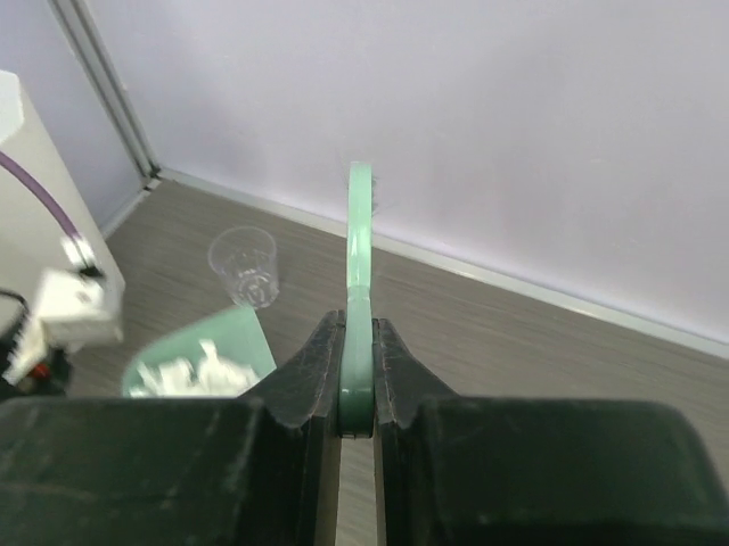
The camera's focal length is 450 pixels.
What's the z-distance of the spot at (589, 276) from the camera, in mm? 611
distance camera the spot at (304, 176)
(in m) 0.671
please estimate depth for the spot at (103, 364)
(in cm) 55.7
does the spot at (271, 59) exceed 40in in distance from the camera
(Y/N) N
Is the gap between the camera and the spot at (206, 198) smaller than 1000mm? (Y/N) Y
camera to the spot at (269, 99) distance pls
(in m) 0.583
